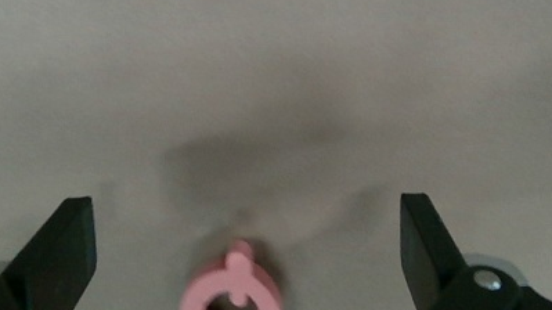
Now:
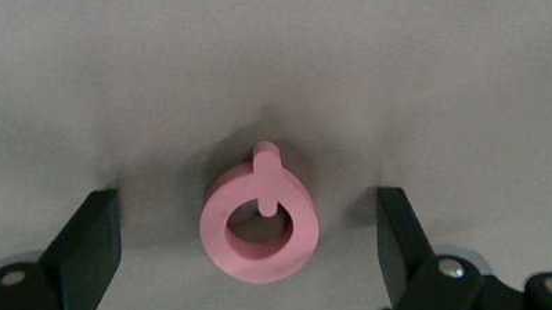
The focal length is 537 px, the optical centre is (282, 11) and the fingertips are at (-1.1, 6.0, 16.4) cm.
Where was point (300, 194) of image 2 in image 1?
[267, 290]
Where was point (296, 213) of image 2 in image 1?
[263, 306]
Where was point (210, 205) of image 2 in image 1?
[189, 292]
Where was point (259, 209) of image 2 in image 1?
[231, 300]
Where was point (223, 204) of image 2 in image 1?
[200, 291]
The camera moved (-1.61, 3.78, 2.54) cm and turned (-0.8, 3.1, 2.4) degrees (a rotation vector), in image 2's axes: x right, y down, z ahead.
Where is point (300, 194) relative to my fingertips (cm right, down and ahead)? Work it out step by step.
Same point in image 1: (267, 290)
Lens distortion: small
Corrected for the turn = (267, 290) rotated by (0.8, -3.1, -2.4) degrees = (250, 282)
Shift in y = 282 - 194 = 88 px
Pixels from centre = 282 - 11 = 271 px
Depth = (focal length × move down - pixels from centre × move ahead) / shift = (537 × 3.78 - 271 × 2.54) / 88 = (2029.86 - 688.34) / 88 = 1341.52 / 88 = 15.2 cm
Right of the camera = (x - centre x) × depth / focal length = (300 - 282) × 15.2 / 537 = 0.5 cm
Down from the camera = (y - centre y) × depth / focal length = (194 - 11) × 15.2 / 537 = 5.2 cm
Offset = (right, down, depth) - fingertips = (0.5, 5.2, 15.2) - (-1.1, 6.0, 16.4) = (1.6, -0.8, -1.2) cm
Between the fingers? yes
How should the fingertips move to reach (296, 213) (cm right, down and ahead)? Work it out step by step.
Same point in image 1: (263, 306)
Lens distortion: small
Corrected for the turn = (263, 306) rotated by (0.8, -3.1, -2.4) degrees = (246, 298)
Shift in y = 298 - 213 = 85 px
Pixels from centre = 298 - 11 = 287 px
Depth = (focal length × move down - pixels from centre × move ahead) / shift = (537 × 3.78 - 287 × 2.54) / 85 = (2029.86 - 728.98) / 85 = 1300.88 / 85 = 15.3 cm
Right of the camera = (x - centre x) × depth / focal length = (296 - 282) × 15.3 / 537 = 0.4 cm
Down from the camera = (y - centre y) × depth / focal length = (213 - 11) × 15.3 / 537 = 5.8 cm
Offset = (right, down, depth) - fingertips = (0.4, 5.8, 15.3) - (-1.1, 6.0, 16.4) = (1.5, -0.2, -1.1) cm
Between the fingers? yes
